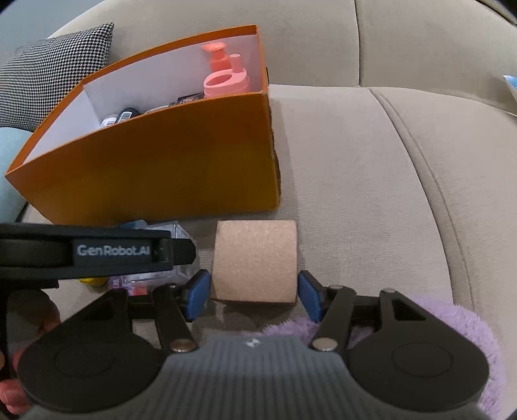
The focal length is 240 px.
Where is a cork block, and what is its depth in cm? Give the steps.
Position in the image: (255, 258)
Edges: (213, 259), (297, 262)
Apparent span = √((297 − 213)² + (262 − 259)²) = 84 px
True span ≈ 4.8 cm
Distance = focal length × true span ÷ apparent span = 240 × 4.8 ÷ 84 = 13.7 cm
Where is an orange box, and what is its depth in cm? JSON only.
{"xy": [161, 168], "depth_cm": 16.2}
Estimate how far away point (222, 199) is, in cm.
19.5
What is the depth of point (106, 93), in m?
0.286
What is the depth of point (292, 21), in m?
0.316
